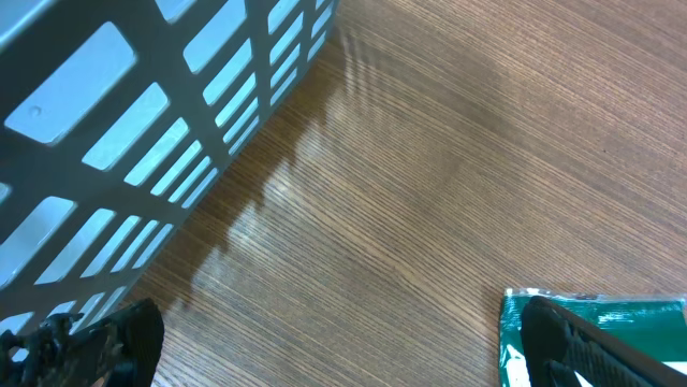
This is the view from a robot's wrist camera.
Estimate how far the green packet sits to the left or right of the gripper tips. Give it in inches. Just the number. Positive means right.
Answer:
8.0
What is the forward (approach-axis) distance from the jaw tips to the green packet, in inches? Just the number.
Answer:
4.1
